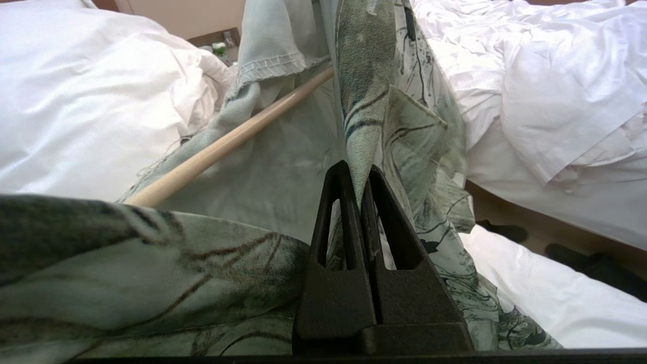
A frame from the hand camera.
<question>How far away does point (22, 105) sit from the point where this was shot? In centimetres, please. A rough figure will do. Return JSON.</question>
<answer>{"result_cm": 60}</answer>
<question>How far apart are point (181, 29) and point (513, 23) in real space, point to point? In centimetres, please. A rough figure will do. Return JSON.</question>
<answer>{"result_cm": 141}</answer>
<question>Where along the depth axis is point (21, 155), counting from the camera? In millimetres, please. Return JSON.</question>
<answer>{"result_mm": 598}</answer>
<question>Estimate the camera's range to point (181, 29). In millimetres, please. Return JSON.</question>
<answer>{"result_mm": 1551}</answer>
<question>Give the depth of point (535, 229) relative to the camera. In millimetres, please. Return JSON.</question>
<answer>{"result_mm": 1157}</answer>
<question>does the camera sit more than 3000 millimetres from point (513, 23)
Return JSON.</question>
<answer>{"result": false}</answer>
